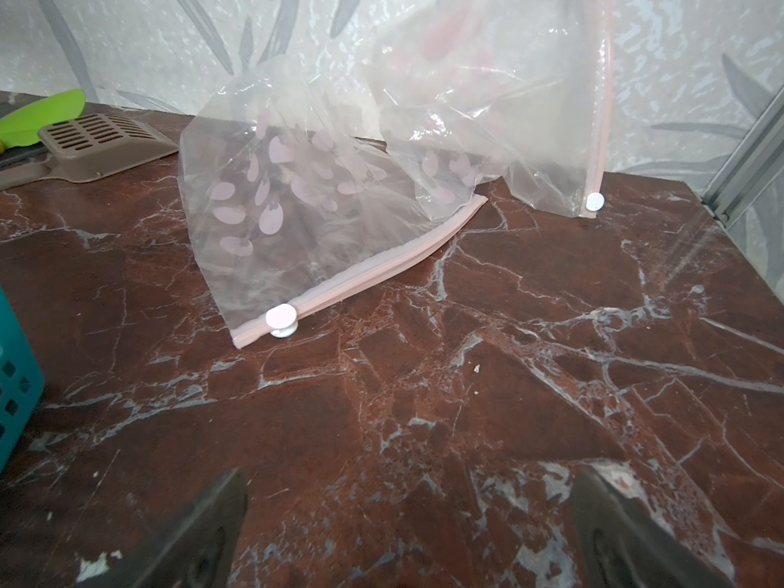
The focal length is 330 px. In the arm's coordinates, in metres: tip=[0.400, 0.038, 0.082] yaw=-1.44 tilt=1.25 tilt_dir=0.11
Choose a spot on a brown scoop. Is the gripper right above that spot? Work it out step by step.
Brown scoop: pixel (98, 144)
Where the gripper would land: (397, 543)
Gap right in the image ≈ -0.283 m
Gap up in the image ≈ 0.272 m
Image right, in the arm's axes = (cos(yaw), sin(yaw)) = (cos(-1.44), sin(-1.44)) = (0.130, -0.991)
Image up, in the arm's axes = (-sin(yaw), cos(yaw)) = (0.991, 0.130)
Move = gap right × image right + gap up × image up = -0.283 × (0.130, -0.991) + 0.272 × (0.991, 0.130) = (0.233, 0.316) m
New position = tip + move = (0.400, 0.038) + (0.233, 0.316) = (0.633, 0.354) m
Distance to move = √(0.233² + 0.316²) = 0.393 m
Lined up (within 0.02 m)? 0.393 ≥ 0.02, so no
